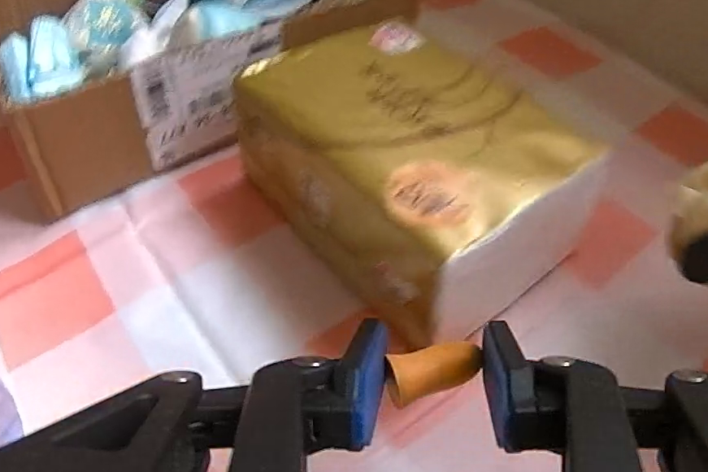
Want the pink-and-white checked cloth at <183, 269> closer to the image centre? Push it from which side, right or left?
left
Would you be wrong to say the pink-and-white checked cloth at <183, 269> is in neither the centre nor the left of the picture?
yes
